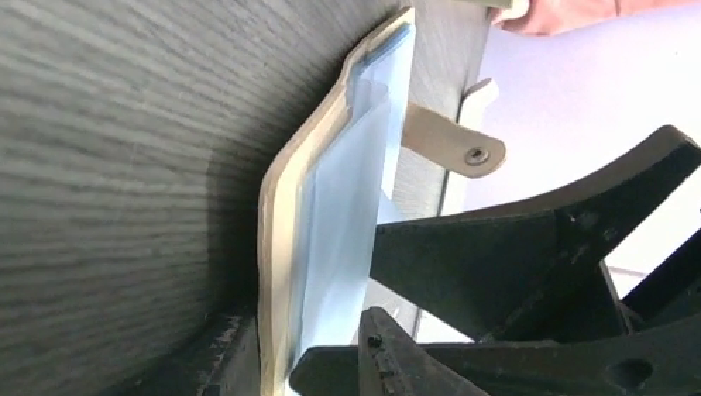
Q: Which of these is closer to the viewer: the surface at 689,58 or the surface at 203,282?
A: the surface at 203,282
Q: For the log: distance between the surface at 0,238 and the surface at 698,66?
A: 79.9 cm
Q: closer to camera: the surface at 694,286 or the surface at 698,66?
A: the surface at 694,286
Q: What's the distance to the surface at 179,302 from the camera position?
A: 11.2 cm
